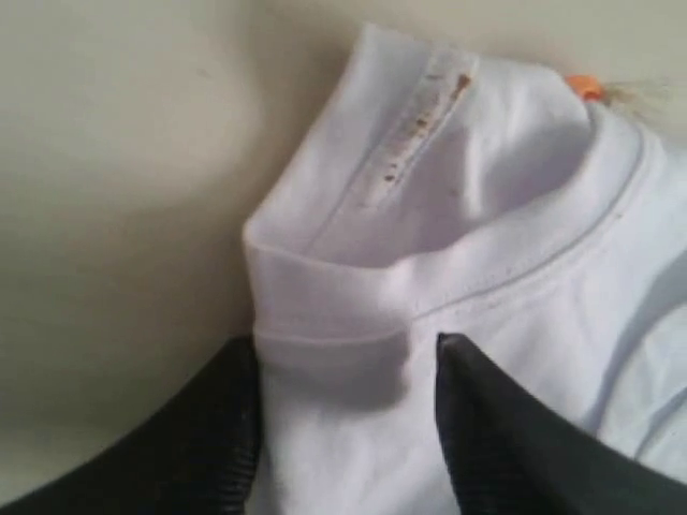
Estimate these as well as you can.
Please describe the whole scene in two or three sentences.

A white, folded piece of fabric with visible seams lies on a plain, pale surface. A strip with brownish marks is visible on the fabric, and a small orange item appears near its upper edge. Two dark, blurred gripper fingers extend into view from the bottom.

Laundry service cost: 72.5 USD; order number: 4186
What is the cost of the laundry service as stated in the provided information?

The laundry service costs 72.5 USD.

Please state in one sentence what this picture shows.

The picture shows a crumpled piece of white fabric with stitched seams on a plain pale surface, with two dark gripper fingers in front of it.

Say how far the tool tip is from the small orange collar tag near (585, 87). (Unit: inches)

Looks like 4.2 inches.

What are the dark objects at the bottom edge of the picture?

Two gripper fingers

